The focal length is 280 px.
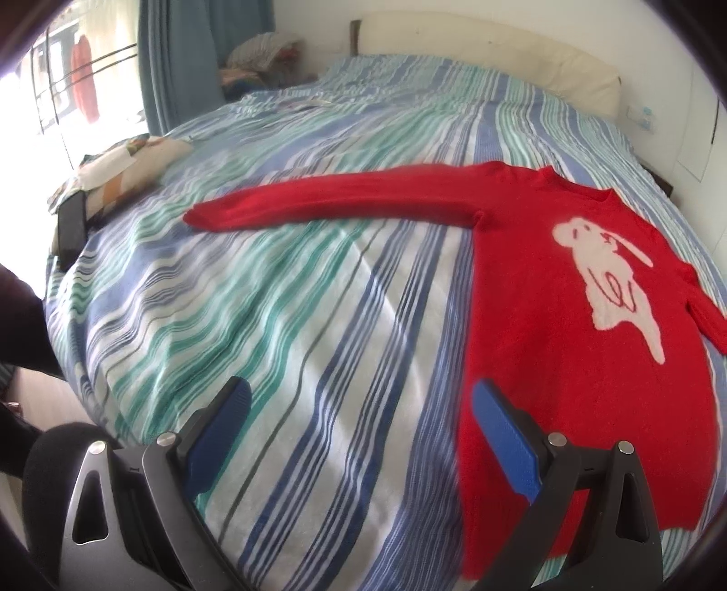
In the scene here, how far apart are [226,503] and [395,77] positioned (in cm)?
154.4

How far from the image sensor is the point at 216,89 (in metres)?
1.220

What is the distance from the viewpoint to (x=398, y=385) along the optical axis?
15.3cm

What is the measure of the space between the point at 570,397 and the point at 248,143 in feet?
1.971

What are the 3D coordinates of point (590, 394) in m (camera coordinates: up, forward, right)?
(-0.064, 0.134, 0.158)

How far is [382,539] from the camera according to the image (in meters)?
0.096

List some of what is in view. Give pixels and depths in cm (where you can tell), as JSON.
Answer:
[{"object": "blue curtain", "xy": [190, 59]}, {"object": "cream headboard", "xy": [500, 46]}, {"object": "patterned cushion", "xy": [131, 164]}, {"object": "striped bed", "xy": [272, 318], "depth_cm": 18.2}, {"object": "red sweater", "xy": [568, 318], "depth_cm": 17.5}]

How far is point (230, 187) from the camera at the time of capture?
0.324m

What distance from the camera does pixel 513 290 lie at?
19.7cm

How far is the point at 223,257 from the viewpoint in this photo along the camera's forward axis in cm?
23.0

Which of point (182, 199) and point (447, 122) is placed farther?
point (447, 122)

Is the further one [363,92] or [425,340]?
[363,92]

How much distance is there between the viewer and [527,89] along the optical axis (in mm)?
891

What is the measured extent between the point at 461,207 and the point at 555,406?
0.204 m

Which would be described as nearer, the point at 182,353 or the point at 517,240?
the point at 182,353

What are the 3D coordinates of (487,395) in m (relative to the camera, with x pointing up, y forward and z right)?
(-0.037, 0.095, 0.050)

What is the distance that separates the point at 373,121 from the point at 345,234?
427mm

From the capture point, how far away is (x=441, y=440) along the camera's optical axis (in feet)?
0.429
